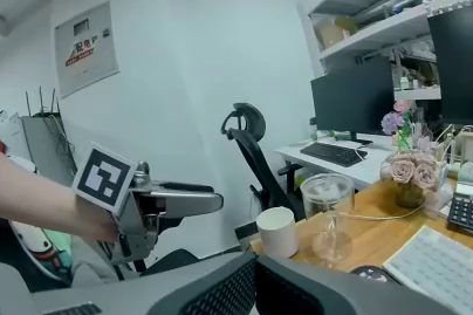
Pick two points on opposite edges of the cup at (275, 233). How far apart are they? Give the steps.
True size ~ 7.7 cm
Opposite edges: (260, 237), (296, 228)
Size in the image = sqrt((296 - 260)**2 + (237 - 228)**2) = 37 px
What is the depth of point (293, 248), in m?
0.357
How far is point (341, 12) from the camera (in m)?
1.180
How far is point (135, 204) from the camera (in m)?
0.176
